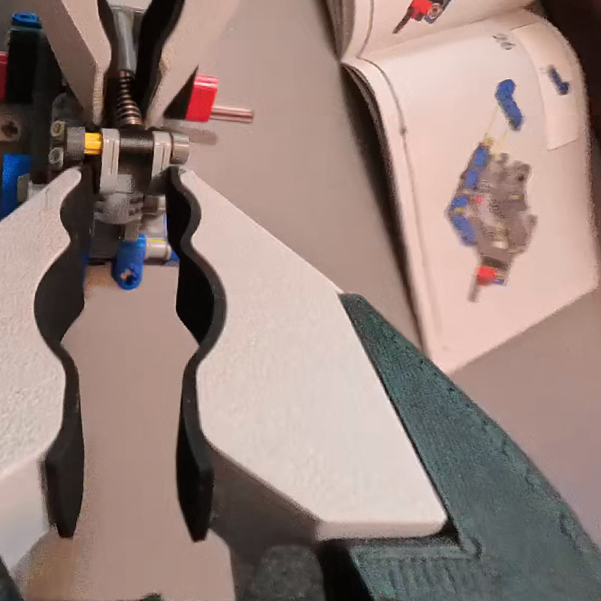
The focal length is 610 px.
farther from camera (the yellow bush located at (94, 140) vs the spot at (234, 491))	the yellow bush located at (94, 140)
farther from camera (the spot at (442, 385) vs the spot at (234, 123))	the spot at (234, 123)
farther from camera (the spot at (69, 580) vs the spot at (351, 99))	the spot at (351, 99)
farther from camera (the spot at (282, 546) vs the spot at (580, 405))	the spot at (580, 405)
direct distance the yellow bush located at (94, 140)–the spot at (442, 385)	88 mm
